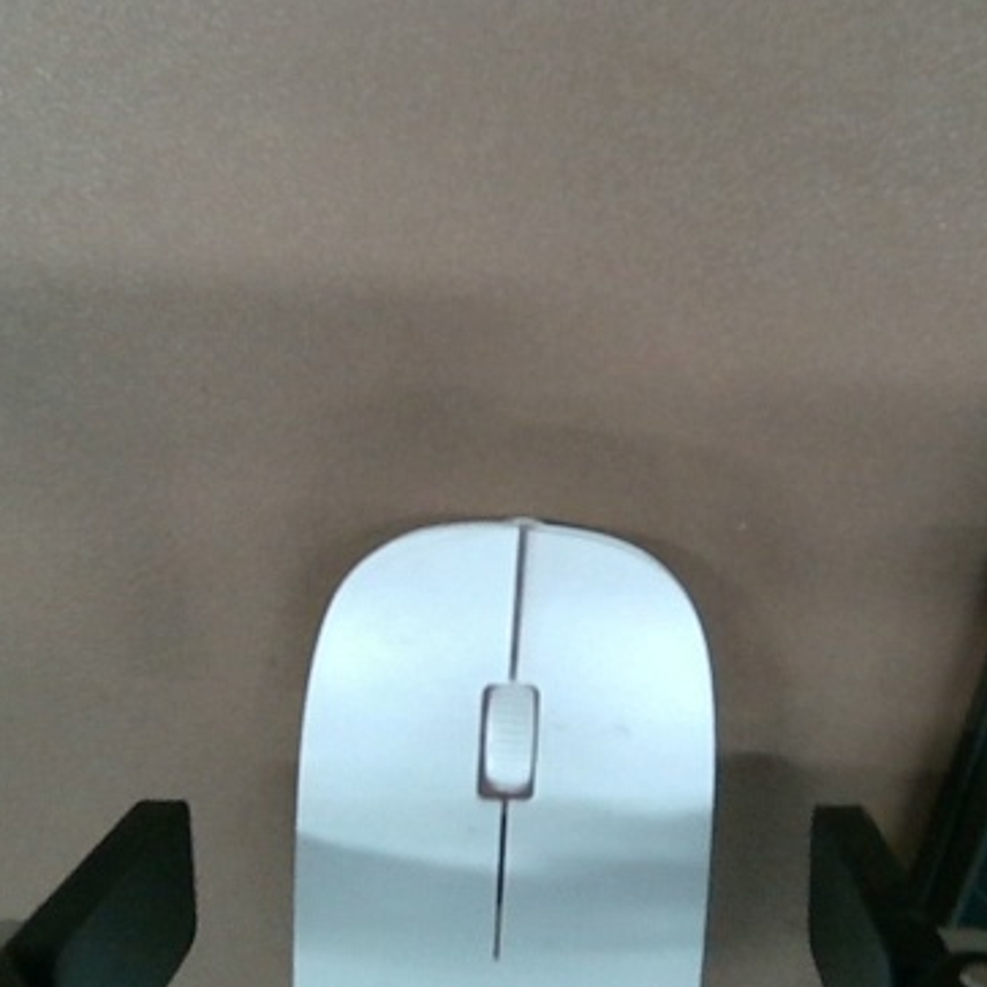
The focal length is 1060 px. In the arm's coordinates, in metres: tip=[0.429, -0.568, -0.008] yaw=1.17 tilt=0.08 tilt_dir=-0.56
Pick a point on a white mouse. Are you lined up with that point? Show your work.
White mouse: at (509, 822)
Where the gripper would land: (502, 872)
Error right in the image: about 0.003 m
Error up in the image: about 0.021 m
Image right, in the arm's axes = (cos(yaw), sin(yaw)) = (cos(1.17), sin(1.17)) = (0.390, 0.921)
Image up, in the arm's axes = (-sin(yaw), cos(yaw)) = (-0.921, 0.390)
Move = error right * image right + error up * image up = 0.003 * (0.390, 0.921) + 0.021 * (-0.921, 0.390) = (-0.018, 0.011) m
New position = tip + move = (0.429, -0.568) + (-0.018, 0.011) = (0.411, -0.557) m
Length of the move = sqrt((-0.018)^2 + 0.011^2) = 0.021 m
Lined up (within 0.02 m)? 0.021 >= 0.02, so no
